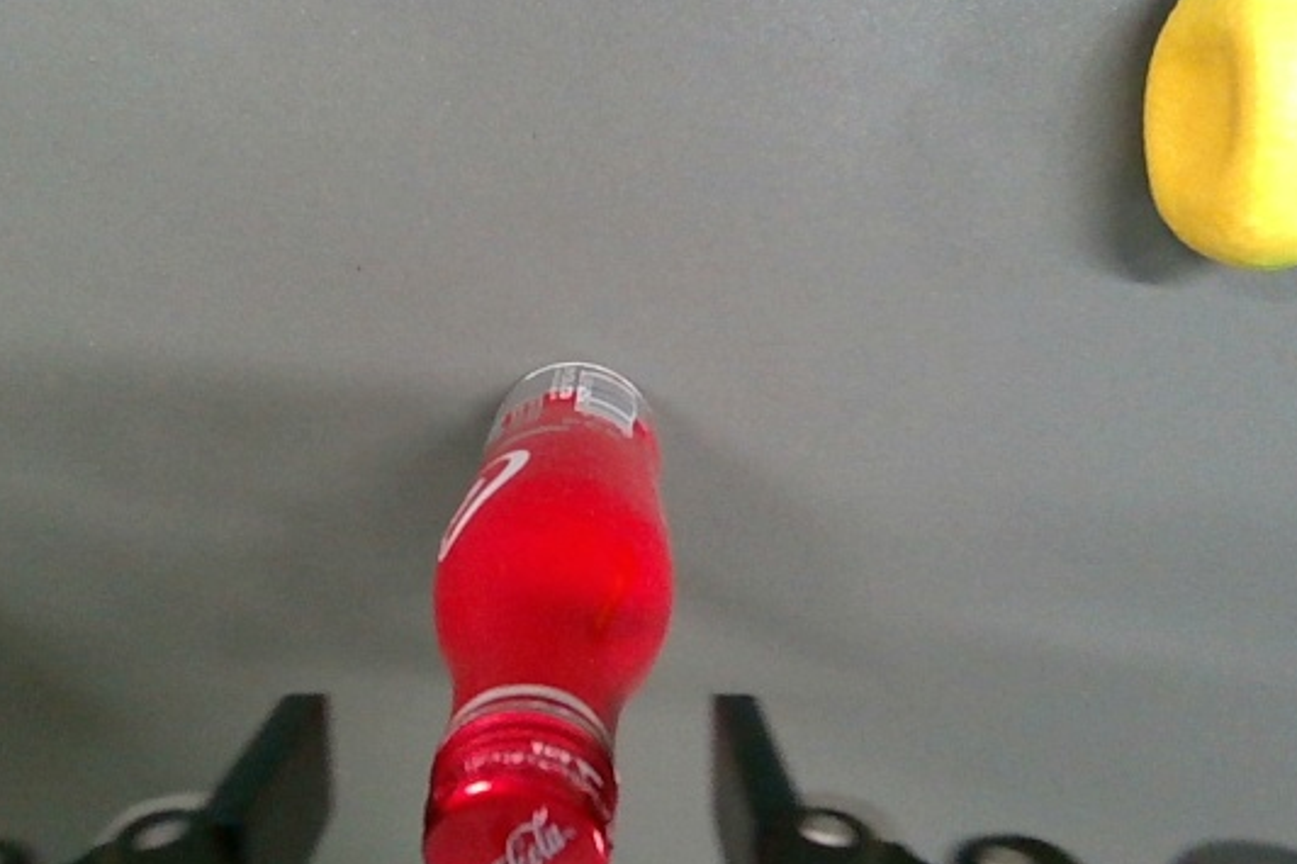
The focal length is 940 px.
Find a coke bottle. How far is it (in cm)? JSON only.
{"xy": [553, 616], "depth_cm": 15.9}
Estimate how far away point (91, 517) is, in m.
0.32
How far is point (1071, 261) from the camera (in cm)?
28.3
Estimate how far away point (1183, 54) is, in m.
0.25
